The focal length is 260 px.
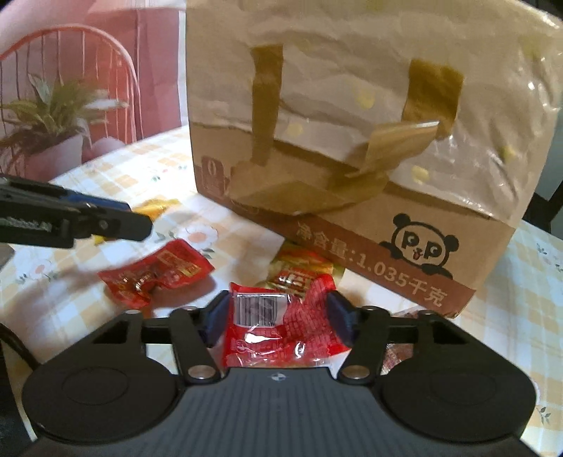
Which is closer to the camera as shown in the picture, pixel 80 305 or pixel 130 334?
pixel 130 334

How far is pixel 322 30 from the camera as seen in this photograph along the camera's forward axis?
0.121m

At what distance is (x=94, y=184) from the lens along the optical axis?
0.327m

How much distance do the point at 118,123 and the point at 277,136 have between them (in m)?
0.481

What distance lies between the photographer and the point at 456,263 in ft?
0.457

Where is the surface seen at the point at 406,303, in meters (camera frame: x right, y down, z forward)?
(0.096, 0.054, 0.174)

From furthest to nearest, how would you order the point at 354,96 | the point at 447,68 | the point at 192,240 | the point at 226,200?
1. the point at 226,200
2. the point at 192,240
3. the point at 354,96
4. the point at 447,68

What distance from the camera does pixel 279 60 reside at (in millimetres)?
150

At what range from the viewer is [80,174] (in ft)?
1.179

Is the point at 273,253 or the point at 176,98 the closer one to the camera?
the point at 273,253

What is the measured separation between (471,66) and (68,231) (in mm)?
211

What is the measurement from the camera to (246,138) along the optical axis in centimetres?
20.4

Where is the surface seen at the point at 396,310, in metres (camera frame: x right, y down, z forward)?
(0.086, 0.057, 0.170)

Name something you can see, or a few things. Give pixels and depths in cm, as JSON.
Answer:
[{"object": "red snack packet", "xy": [278, 327], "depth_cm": 13.4}, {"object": "panda logo", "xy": [421, 246], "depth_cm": 15.2}, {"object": "red-and-gold packet", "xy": [299, 270], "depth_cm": 19.1}]

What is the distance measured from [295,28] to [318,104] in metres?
0.055

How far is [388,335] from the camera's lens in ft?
0.258

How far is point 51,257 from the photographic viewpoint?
197mm

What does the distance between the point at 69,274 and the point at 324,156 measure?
0.238 metres
